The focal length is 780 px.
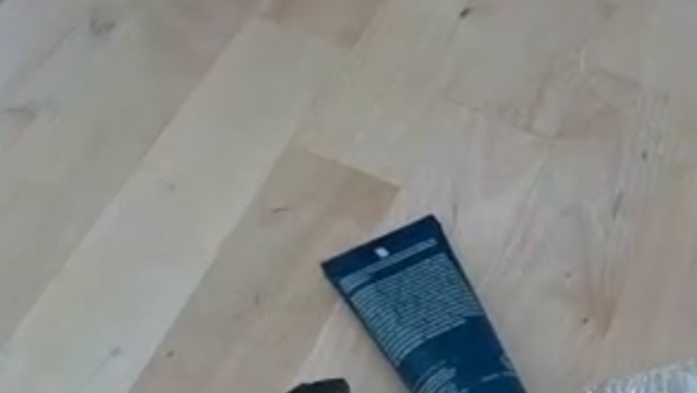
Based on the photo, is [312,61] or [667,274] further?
[312,61]

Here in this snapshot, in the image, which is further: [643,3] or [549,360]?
[643,3]

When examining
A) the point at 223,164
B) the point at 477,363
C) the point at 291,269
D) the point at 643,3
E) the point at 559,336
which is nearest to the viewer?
the point at 477,363

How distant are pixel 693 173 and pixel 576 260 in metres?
0.064

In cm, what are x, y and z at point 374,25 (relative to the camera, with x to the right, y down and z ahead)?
(1.3, -7.3, 34.2)

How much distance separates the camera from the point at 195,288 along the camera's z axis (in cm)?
28.5

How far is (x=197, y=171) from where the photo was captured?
1.018 ft

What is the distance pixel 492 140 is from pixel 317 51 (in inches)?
3.28

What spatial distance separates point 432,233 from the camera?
0.279 m

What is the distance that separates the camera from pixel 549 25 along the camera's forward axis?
0.337 meters

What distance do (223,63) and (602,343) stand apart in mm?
189

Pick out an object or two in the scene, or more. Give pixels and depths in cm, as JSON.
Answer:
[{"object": "dark blue tube", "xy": [437, 353], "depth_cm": 24.6}]

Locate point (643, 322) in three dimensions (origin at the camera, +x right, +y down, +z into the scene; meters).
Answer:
(0.105, 0.045, 0.264)

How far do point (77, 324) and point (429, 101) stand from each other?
6.07 inches

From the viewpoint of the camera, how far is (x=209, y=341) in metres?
0.275

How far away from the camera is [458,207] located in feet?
0.963

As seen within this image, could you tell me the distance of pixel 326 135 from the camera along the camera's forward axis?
0.315 meters

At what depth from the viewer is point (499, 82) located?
32.2 cm
